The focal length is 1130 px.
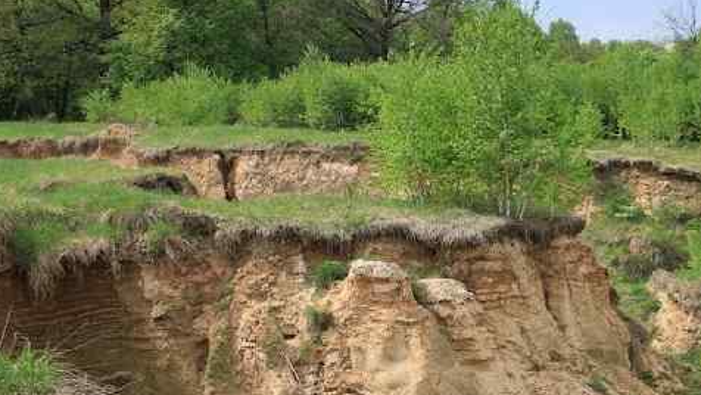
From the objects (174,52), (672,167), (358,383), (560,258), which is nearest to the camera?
(358,383)

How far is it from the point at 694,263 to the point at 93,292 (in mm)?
17742

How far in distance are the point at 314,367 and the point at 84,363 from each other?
2.48 m

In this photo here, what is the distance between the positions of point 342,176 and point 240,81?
573 inches

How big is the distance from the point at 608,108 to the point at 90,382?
27.5 m

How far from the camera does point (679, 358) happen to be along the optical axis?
77.5ft

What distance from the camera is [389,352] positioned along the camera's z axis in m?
11.9

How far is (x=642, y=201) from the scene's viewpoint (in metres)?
30.2

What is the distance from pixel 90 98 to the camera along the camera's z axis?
3584 cm

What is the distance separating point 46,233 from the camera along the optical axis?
12.5m

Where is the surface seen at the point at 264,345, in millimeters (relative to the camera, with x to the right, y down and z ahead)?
(-918, 1591, 12241)

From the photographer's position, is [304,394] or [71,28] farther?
[71,28]

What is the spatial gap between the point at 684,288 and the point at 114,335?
1635 centimetres

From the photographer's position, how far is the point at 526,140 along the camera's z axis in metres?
15.7

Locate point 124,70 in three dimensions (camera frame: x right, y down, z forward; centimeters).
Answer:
(-735, -415, 3832)

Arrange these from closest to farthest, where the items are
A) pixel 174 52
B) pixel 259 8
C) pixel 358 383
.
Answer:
pixel 358 383 < pixel 174 52 < pixel 259 8

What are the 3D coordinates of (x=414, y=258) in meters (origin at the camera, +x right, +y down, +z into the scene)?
(0.76, 0.73, 13.46)

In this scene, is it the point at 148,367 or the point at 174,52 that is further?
the point at 174,52

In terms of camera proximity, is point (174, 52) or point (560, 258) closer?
point (560, 258)

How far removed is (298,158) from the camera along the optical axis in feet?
90.8

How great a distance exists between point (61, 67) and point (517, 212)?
26.8 meters

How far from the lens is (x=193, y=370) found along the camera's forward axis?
12.6 meters

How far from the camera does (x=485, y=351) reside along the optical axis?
12.4 m
